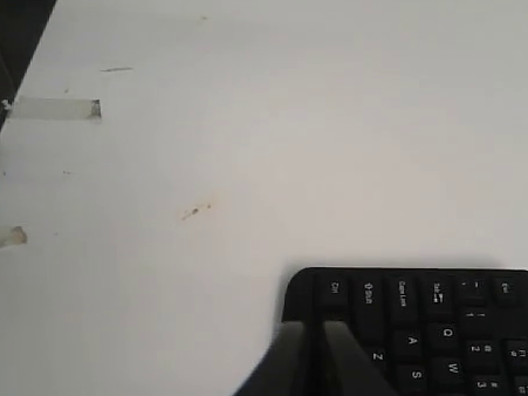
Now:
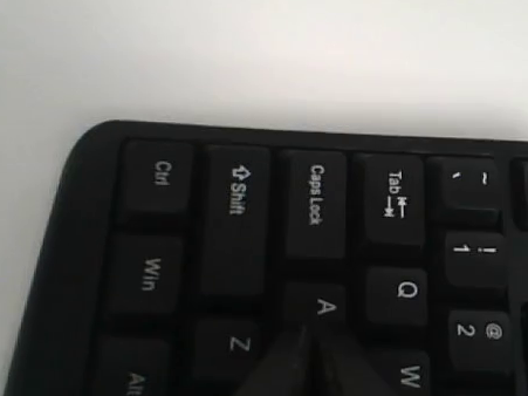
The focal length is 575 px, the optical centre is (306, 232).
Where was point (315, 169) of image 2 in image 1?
[401, 283]
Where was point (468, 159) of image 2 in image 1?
[469, 277]
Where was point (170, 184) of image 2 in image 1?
[339, 292]
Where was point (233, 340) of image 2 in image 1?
[374, 355]
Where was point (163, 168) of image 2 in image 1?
[335, 285]
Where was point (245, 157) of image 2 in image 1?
[369, 279]
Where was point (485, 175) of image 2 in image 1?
[476, 283]
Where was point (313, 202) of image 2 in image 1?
[401, 297]
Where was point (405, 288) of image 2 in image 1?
[446, 332]
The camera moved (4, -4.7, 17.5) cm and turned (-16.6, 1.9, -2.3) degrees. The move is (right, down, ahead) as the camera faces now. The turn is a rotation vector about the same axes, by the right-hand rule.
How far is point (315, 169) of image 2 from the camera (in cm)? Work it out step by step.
Same point in image 1: (401, 283)
Lens distortion: small
With the camera's turn undone = (401, 283) rotated by (16.6, -1.9, 2.3) degrees = (384, 118)
Disparity in x = 384 - 315 = 69 px
Pixels from centre = 384 - 306 = 78 px
Depth = (focal length * move right - pixels from centre * move ahead) / disparity = (575 * 4 - 78 * 17.5) / 69 = (2300 - 1365) / 69 = 935 / 69 = 13.6 cm
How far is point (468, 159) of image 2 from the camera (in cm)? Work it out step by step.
Same point in image 1: (469, 277)
Lens distortion: small
With the camera's turn undone = (469, 277) rotated by (16.6, -1.9, 2.3) degrees = (453, 115)
Disparity in y = 115 - 159 = -44 px
Pixels from centre = 115 - 232 = -117 px
Depth = (focal length * move down - pixels from centre * move ahead) / disparity = (575 * (-4.7) - (-117) * 17.5) / (-44) = (-2702.5 - (-2047.5)) / (-44) = -655 / (-44) = 14.9 cm
